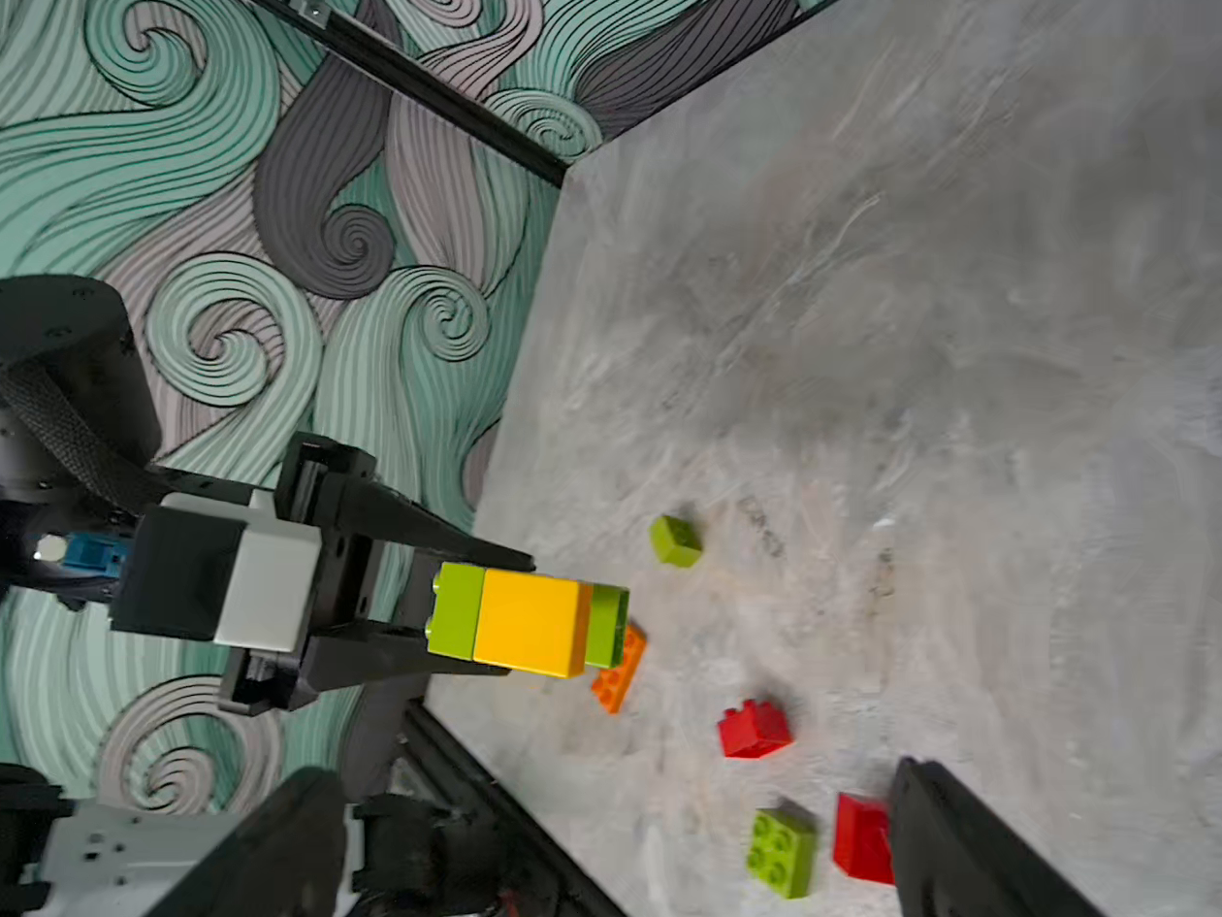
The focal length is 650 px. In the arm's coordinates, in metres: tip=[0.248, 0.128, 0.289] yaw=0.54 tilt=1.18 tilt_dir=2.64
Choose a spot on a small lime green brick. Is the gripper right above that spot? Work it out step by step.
Small lime green brick: at (782, 849)
Where the gripper would land: (1183, 786)
Gap right in the picture ≈ -0.189 m
Gap up in the picture ≈ -0.032 m
Picture right, in the arm's axes = (cos(yaw), sin(yaw)) = (cos(0.54), sin(0.54)) = (0.858, 0.514)
Picture up, in the arm's axes = (-sin(yaw), cos(yaw)) = (-0.514, 0.858)
Move = gap right × picture right + gap up × picture up = -0.189 × (0.858, 0.514) + (-0.032) × (-0.514, 0.858) = (-0.146, -0.125) m
Target = tip + move = (0.248, 0.128) + (-0.146, -0.125) = (0.102, 0.003) m
Length of the move = √((-0.146)² + (-0.125)²) = 0.192 m
Lined up (within 0.02 m)? 0.192 ≥ 0.02, so no
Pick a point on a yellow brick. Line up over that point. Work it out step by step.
Yellow brick: at (536, 610)
Where the gripper would land: (1183, 786)
Gap right in the picture ≈ -0.126 m
Gap up in the picture ≈ 0.054 m
Picture right, in the arm's axes = (cos(yaw), sin(yaw)) = (cos(0.54), sin(0.54)) = (0.858, 0.514)
Picture up, in the arm's axes = (-sin(yaw), cos(yaw)) = (-0.514, 0.858)
Move = gap right × picture right + gap up × picture up = -0.126 × (0.858, 0.514) + 0.054 × (-0.514, 0.858) = (-0.136, -0.018) m
Target = tip + move = (0.248, 0.128) + (-0.136, -0.018) = (0.112, 0.110) m
Length of the move = √((-0.136)² + (-0.018)²) = 0.137 m
Already lined up (within 0.02 m)? 0.137 ≥ 0.02, so no
